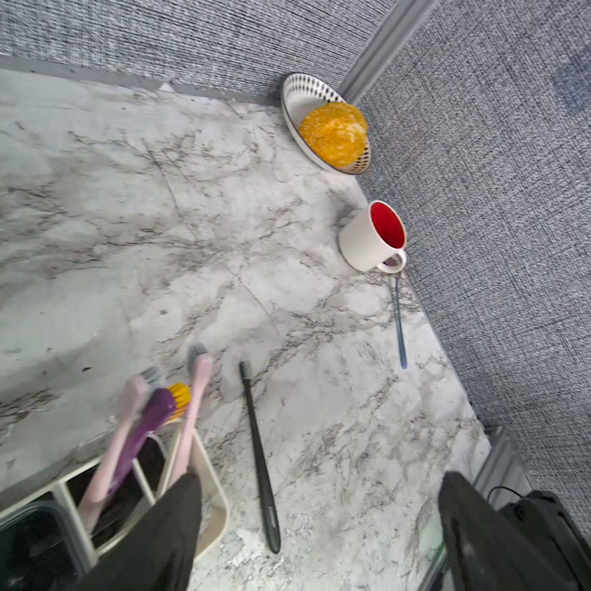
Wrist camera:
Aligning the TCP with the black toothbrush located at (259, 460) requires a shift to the left.
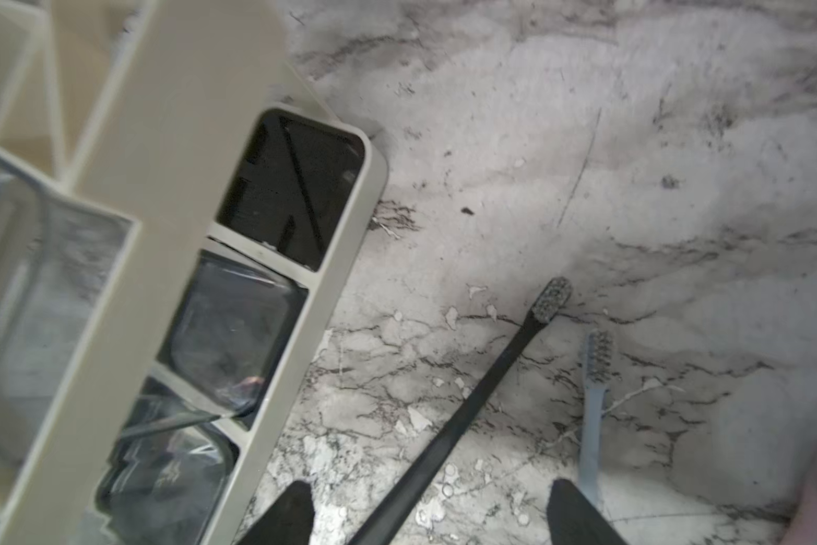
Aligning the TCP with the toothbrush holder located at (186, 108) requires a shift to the left.
